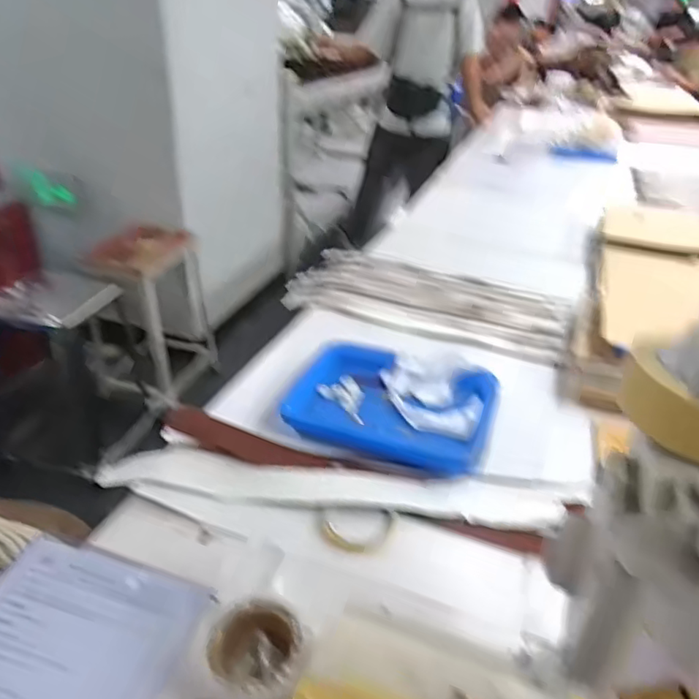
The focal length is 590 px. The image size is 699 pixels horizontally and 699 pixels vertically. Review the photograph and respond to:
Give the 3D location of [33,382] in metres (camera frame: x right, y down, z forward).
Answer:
(-0.860, 0.089, 1.595)

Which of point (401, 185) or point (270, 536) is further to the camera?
point (401, 185)

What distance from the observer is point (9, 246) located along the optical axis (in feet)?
5.48

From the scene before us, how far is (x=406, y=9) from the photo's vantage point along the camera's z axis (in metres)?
2.29

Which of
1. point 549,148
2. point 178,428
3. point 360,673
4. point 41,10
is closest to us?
point 360,673

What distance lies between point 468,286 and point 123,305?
3.295 ft

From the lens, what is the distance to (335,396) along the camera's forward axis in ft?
2.80

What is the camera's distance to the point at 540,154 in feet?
7.09

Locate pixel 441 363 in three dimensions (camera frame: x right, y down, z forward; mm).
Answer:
(140, 22, 889)

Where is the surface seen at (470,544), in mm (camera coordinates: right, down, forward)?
(138, 222, 666)

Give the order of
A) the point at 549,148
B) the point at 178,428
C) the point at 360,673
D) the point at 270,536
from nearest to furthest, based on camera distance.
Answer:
1. the point at 360,673
2. the point at 270,536
3. the point at 178,428
4. the point at 549,148

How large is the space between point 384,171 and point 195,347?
1179 millimetres

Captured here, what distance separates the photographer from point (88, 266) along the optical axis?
1.69 metres

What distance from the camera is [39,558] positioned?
23.91 inches

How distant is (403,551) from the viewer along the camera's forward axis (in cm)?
65.3

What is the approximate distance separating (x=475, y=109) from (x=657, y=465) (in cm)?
246.3

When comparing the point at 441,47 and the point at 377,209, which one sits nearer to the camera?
the point at 441,47

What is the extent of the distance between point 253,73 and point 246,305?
0.85 metres

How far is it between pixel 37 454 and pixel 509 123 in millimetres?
2171

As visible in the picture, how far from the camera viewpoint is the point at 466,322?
1.06 m

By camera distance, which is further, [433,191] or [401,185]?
[401,185]

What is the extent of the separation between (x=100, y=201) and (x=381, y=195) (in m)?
1.22

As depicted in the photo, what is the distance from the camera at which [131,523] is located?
648 mm
